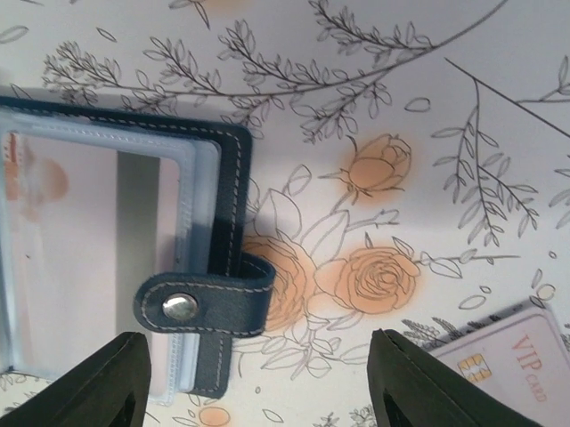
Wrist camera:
Input: How far back from the lens is the chip card at pixel (517, 365)?
a. 8.5 cm
b. 14.0 cm
c. 23.1 cm
Output: b.
Input: How far is pixel (396, 100) from where the picture was taken?
a. 11.2 cm
b. 6.6 cm
Output: a.
Input: I need the actual distance from pixel (383, 104) to the chip card at pixel (517, 365), not the on-screen one.
a. 7.0 cm
b. 10.4 cm
Output: b.
Input: is pixel (191, 207) further away than 20 cm from cam
a. No
b. Yes
Output: a.
Input: I need to know if pixel (347, 209) is closer than 20 cm to the camera.
a. Yes
b. No
Output: a.
Input: Camera-to-pixel (196, 196) range?
a. 10.9 cm
b. 22.9 cm
Output: a.
Input: Straight-line distance, pixel (75, 297) to pixel (191, 207)?
a. 4.9 cm
b. 10.0 cm
Output: a.
Input: How much is the distance from pixel (396, 100) to pixel (347, 209)?
a. 5.1 cm
b. 3.5 cm
Output: b.
